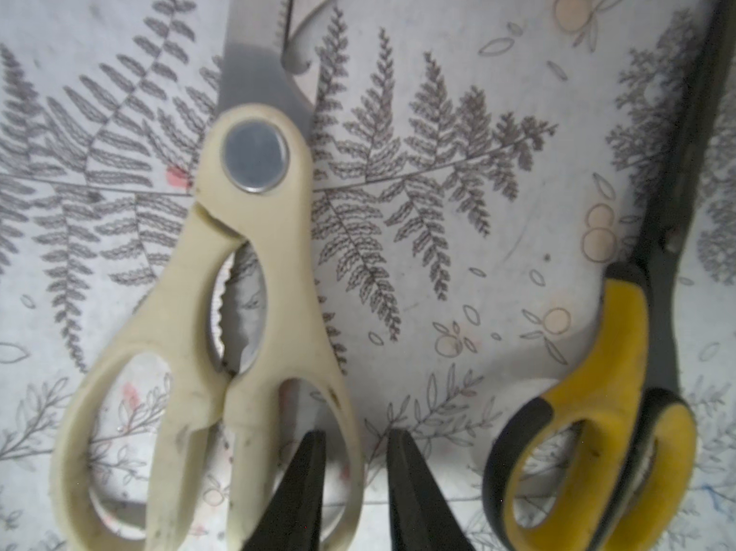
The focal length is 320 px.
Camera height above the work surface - 0.090m
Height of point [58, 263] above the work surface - 0.000m
